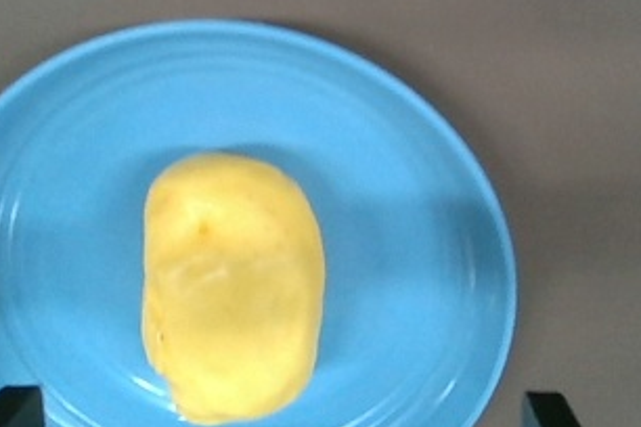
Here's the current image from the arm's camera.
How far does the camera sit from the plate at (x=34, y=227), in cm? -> approx. 27.9 cm
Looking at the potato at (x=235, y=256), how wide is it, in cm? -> approx. 5.5 cm
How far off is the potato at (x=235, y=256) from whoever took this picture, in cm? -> approx. 24.1 cm
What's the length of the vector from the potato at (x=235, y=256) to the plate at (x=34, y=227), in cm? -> approx. 8.4 cm
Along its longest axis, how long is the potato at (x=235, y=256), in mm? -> approx. 83 mm
